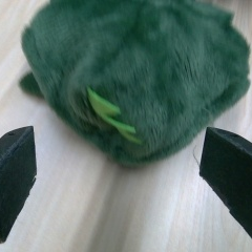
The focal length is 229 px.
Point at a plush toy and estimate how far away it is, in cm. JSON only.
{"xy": [139, 68], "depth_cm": 12.0}
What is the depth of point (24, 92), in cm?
19.5
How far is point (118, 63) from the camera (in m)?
0.12
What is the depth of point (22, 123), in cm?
18.2
